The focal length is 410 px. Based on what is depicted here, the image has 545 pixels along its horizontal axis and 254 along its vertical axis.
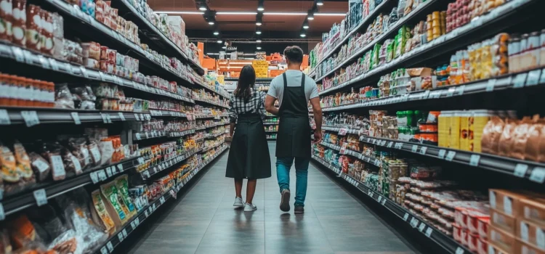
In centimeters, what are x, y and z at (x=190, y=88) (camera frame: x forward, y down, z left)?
(759, -70, 150)

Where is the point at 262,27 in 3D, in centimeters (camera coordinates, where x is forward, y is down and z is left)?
(2044, -494, 48)

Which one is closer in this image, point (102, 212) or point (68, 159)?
point (68, 159)

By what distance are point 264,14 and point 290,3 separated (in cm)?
174

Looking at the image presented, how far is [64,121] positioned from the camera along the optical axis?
6.86 feet

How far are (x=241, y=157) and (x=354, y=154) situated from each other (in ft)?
4.98

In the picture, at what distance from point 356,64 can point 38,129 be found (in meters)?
4.01

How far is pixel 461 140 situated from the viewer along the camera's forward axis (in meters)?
2.46

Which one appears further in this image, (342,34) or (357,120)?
(342,34)

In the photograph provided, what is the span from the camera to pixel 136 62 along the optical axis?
3.68 m

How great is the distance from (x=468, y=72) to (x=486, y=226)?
897mm

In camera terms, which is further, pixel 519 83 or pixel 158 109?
pixel 158 109

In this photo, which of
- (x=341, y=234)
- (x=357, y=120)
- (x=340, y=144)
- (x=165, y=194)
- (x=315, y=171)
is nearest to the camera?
(x=341, y=234)

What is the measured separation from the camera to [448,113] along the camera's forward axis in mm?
2650

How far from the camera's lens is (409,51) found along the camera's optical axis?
3439 mm

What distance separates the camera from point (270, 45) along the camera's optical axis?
22844 mm

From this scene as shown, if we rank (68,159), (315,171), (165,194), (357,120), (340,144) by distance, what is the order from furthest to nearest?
(315,171)
(340,144)
(357,120)
(165,194)
(68,159)

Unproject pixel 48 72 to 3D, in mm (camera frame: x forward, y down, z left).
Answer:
(2637, -345, 1429)

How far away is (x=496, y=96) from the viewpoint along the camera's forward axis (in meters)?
2.79

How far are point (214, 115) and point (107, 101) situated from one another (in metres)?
7.27

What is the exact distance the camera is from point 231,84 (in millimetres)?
16594

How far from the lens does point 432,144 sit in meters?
2.90

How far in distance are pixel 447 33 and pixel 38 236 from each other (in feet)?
8.79
